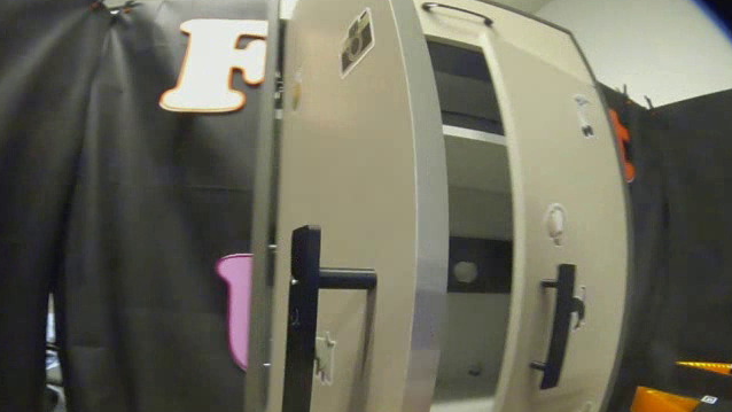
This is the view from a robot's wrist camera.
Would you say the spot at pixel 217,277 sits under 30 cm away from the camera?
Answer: No
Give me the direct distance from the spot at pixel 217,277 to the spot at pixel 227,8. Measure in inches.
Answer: approx 28.5 in
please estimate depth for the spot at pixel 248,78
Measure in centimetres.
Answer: About 71.3 cm from the camera.
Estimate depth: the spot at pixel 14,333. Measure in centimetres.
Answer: Depth: 34.1 cm.
